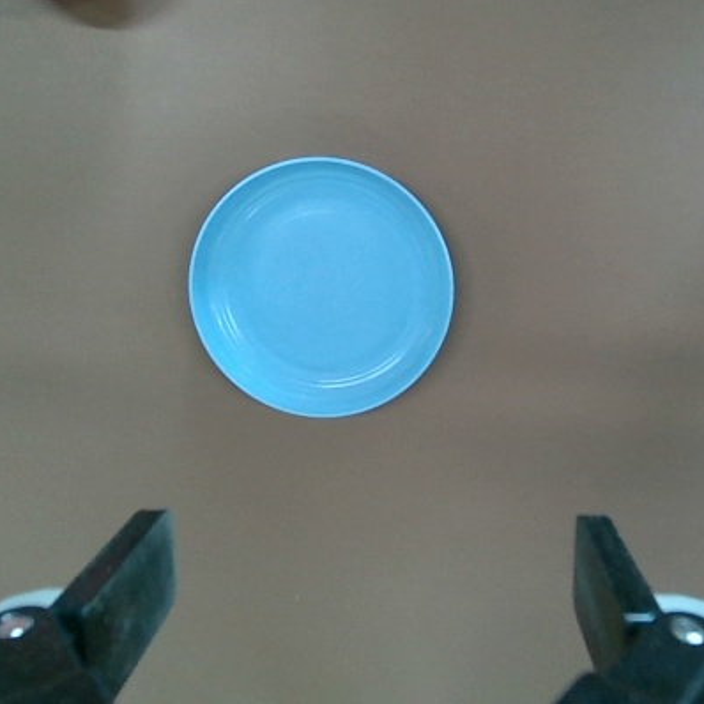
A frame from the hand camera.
Camera frame question: should the TCP go up or down to point at the blue dish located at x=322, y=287?
Answer:
up
Find the left/right offset of the blue dish relative to the tips of the gripper. I need it in centimetres. Round it.
Answer:
left: 7cm
Distance the end effector must still advance to come level with the blue dish, in centimetres? Round it.
Answer:
~38cm
